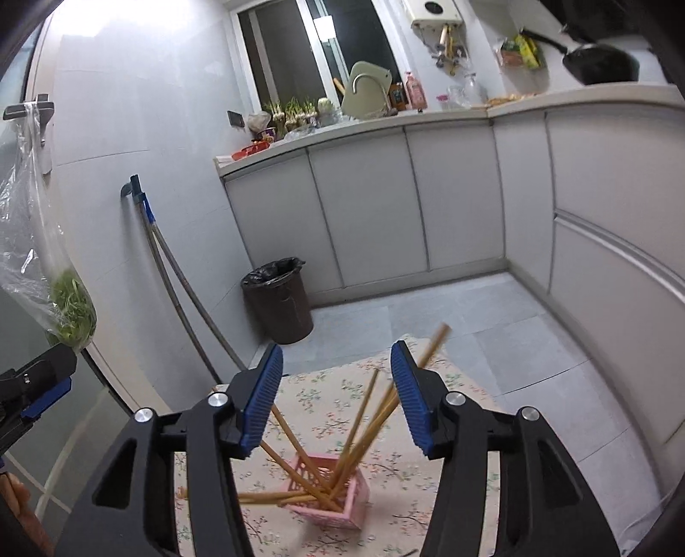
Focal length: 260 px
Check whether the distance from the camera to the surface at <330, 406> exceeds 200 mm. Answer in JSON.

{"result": true}

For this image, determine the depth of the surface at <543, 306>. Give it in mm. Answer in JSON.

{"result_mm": 832}

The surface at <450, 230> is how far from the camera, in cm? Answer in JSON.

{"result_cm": 107.3}

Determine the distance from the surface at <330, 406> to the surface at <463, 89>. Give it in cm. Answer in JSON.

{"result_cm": 169.2}

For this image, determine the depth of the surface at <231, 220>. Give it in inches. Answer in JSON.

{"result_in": 42.7}

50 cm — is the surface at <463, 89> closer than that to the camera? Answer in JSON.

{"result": false}

